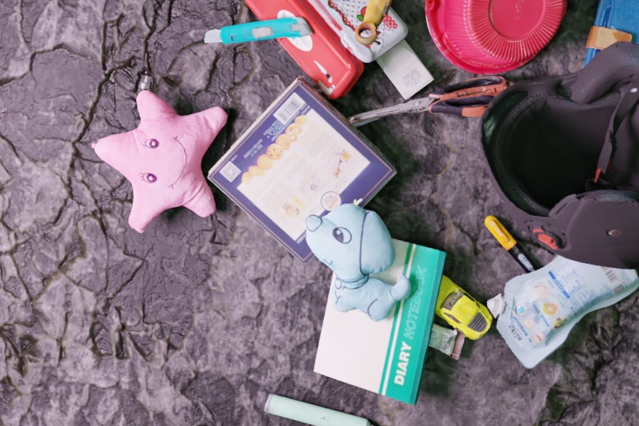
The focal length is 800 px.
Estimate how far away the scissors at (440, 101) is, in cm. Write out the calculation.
Edges: (354, 126), (506, 79)
Real size across the view: about 20.5 cm
Size in the image = sqrt((506 - 354)^2 + (126 - 79)^2) = 159 px
Distance = focal length * real size / size in the image = 800 * 20.5 / 159 = 103.1 cm
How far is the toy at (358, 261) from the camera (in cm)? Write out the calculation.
Edges: (334, 208), (384, 319)
Real size across the view: about 15.9 cm
Size in the image = sqrt((384 - 334)^2 + (319 - 208)^2) = 122 px
Distance = focal length * real size / size in the image = 800 * 15.9 / 122 = 104.3 cm
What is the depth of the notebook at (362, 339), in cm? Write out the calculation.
Edges: (396, 239), (365, 390)
Real size across the view: about 20.8 cm
Size in the image = sqrt((396 - 365)^2 + (390 - 239)^2) = 154 px
Distance = focal length * real size / size in the image = 800 * 20.8 / 154 = 108.1 cm
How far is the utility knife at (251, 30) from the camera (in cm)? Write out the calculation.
Edges: (204, 36), (309, 26)
Real size across the view: about 14.2 cm
Size in the image = sqrt((309 - 204)^2 + (36 - 26)^2) = 105 px
Distance = focal length * real size / size in the image = 800 * 14.2 / 105 = 108.2 cm
